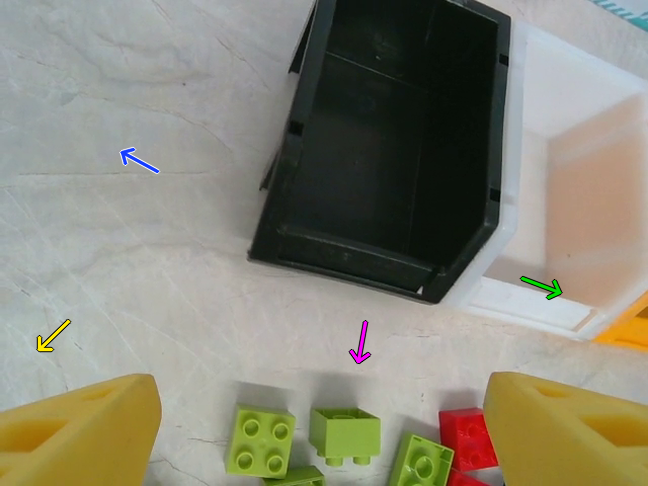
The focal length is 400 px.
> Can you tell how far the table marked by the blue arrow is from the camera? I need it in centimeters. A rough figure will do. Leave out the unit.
24
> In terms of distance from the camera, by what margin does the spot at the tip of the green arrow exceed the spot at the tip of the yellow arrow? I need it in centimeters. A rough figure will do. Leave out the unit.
8
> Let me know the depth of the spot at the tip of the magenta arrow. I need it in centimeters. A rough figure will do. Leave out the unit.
25
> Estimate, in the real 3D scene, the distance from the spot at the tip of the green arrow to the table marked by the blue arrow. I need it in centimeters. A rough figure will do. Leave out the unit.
31
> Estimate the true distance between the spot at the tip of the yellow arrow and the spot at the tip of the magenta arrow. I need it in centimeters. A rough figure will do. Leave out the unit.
18
